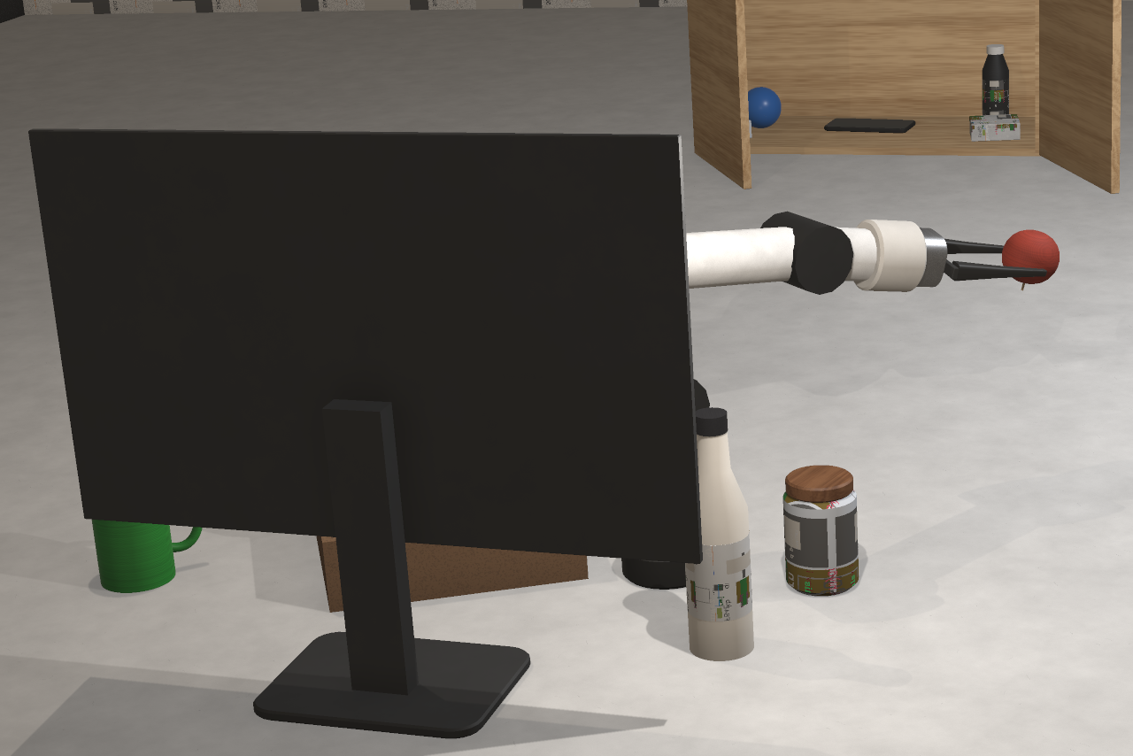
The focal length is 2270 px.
Pixel <597, 472> — depth in m? Format: JSON
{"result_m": 1.93}
Give the depth of the bottle at pixel <723, 551> relative to the camera. [m] Format: JSON
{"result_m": 2.04}
what is distance of the monitor at pixel <380, 366> to the camera
[m] Format: JSON
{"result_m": 1.96}
Tell me if the jar at pixel <820, 530> is nearer to the camera than 3.2 m. Format: JSON
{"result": true}
Is pixel <488, 436> at less than 4.8 m from the camera? Format: JSON
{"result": true}
Tell me how far it is between the bottle at pixel <723, 551> and pixel <597, 472>. [m] Format: JSON
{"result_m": 0.18}
Quick sanity check: pixel <504, 753> more than 4.2 m out from the camera? Format: JSON
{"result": false}
